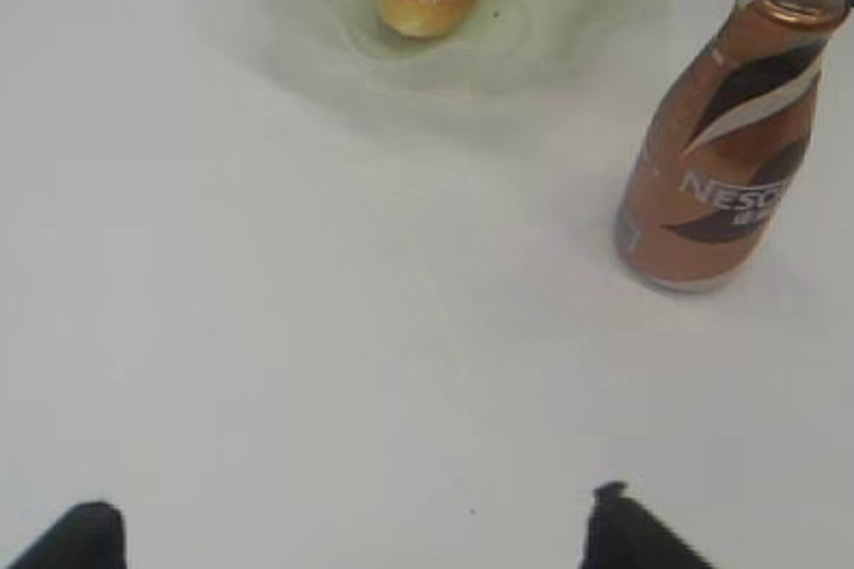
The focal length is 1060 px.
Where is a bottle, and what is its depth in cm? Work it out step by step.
Position in the image: (727, 139)
Edge pixels: (693, 63), (811, 122)
Span in the image = sqrt((811 - 693)^2 + (122 - 63)^2) = 132 px
Real span: about 4.6 cm
Distance from the camera = focal length * real span / span in the image = 1060 * 4.6 / 132 = 36.9 cm
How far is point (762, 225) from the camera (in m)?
0.424
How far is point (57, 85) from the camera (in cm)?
50.7
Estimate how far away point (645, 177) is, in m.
0.423
